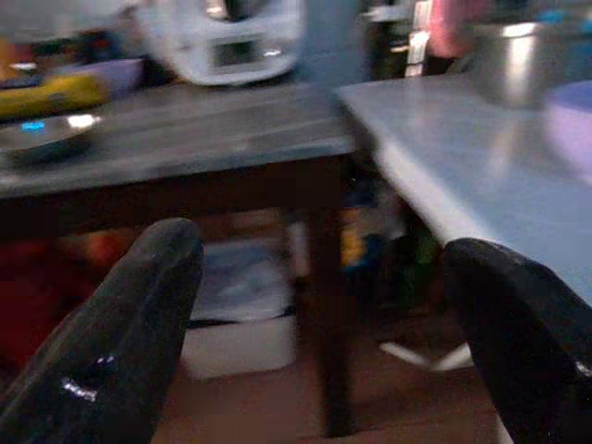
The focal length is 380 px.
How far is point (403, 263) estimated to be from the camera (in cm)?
97.5

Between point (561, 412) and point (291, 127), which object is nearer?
point (561, 412)

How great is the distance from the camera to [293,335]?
2.964ft

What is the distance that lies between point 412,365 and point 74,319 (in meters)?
0.985

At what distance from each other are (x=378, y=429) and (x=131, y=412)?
88.9 centimetres

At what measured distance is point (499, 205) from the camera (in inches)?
10.82

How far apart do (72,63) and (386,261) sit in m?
0.896

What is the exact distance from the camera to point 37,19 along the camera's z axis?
863mm

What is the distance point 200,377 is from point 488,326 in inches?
39.44

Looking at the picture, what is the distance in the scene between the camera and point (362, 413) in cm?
84.5

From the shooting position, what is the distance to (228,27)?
2.339 feet

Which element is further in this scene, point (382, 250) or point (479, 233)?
point (382, 250)

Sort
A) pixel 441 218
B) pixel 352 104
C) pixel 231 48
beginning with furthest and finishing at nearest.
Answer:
pixel 231 48 → pixel 352 104 → pixel 441 218

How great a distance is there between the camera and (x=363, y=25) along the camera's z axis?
2.956 ft

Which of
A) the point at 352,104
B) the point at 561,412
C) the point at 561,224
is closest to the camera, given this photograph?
the point at 561,412

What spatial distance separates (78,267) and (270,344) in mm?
488

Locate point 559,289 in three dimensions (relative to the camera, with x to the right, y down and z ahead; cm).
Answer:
(4.7, 1.3, 6.9)

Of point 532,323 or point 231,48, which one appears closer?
point 532,323

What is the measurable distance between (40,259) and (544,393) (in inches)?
37.45

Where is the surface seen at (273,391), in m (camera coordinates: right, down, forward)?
(-0.074, 0.415, 0.907)

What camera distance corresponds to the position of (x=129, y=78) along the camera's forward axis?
0.810m

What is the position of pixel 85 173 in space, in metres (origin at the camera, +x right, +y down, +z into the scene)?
(-0.245, -0.055, 0.412)

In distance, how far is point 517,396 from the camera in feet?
0.234
